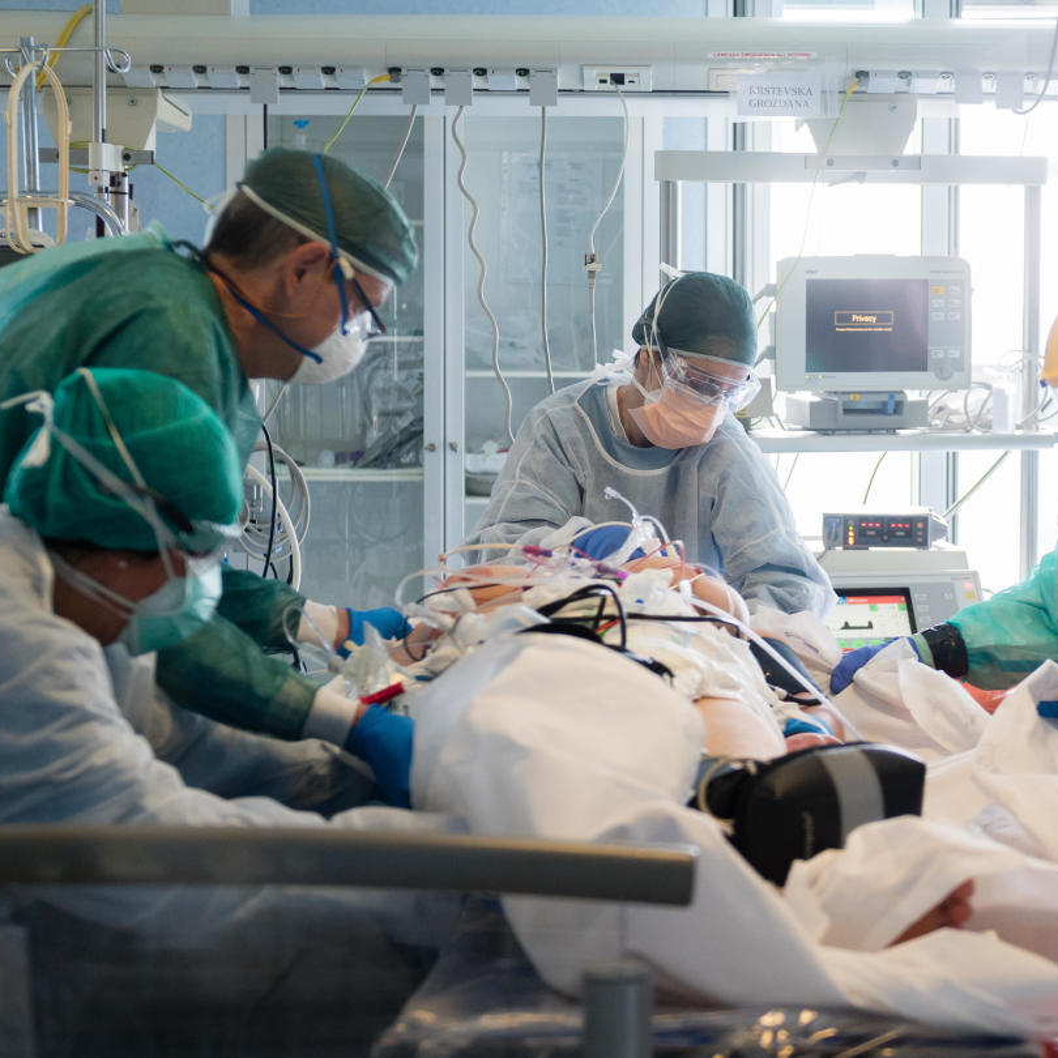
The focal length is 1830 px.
<question>Would the green surgical cap at [154, 451] make it through a 0.37ft-wide passage?</question>
<answer>no</answer>
<question>Depth to the green surgical cap at [154, 451], please.</question>
<answer>Looking through the camera, the green surgical cap at [154, 451] is about 5.0ft away.</answer>
